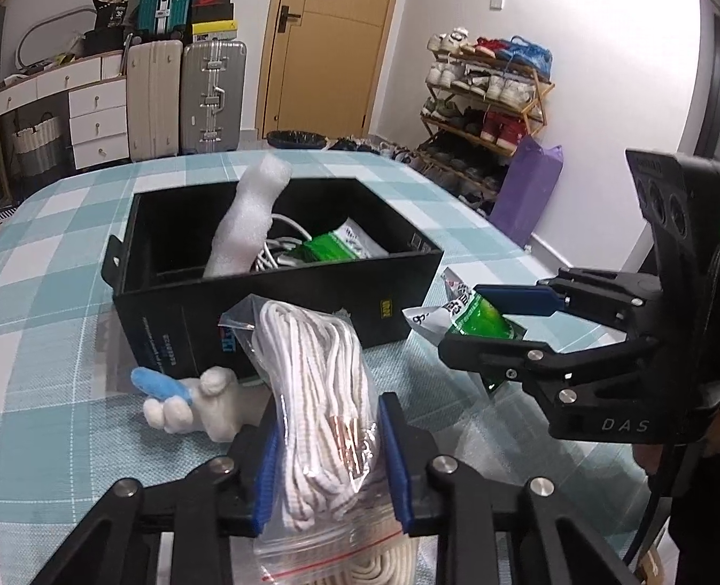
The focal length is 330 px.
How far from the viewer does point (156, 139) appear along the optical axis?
141.7 cm

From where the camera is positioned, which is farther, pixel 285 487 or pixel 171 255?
pixel 171 255

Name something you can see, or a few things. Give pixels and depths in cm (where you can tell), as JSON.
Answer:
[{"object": "black box", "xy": [283, 293]}, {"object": "shoe rack", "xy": [486, 101], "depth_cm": 129.1}]

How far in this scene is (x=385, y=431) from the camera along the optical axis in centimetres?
10.1

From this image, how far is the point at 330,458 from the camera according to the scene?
0.095 meters

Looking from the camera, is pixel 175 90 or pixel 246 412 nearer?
pixel 246 412

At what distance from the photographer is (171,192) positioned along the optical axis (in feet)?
0.641

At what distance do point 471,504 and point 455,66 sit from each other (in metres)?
1.884

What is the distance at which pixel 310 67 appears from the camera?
196.7cm

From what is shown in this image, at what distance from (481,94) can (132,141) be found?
180.4cm

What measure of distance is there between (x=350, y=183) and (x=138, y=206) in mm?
166

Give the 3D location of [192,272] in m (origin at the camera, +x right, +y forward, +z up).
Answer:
(-0.133, 0.238, 0.018)

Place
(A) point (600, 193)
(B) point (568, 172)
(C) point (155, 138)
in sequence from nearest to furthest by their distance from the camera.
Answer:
(A) point (600, 193), (B) point (568, 172), (C) point (155, 138)

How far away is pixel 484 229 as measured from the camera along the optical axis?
44.4 cm

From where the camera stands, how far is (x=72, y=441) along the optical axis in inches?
4.41

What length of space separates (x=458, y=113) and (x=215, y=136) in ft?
4.410

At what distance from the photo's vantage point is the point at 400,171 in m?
0.570

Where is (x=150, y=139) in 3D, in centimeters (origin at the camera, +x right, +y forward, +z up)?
(-112.5, 139.9, 87.4)
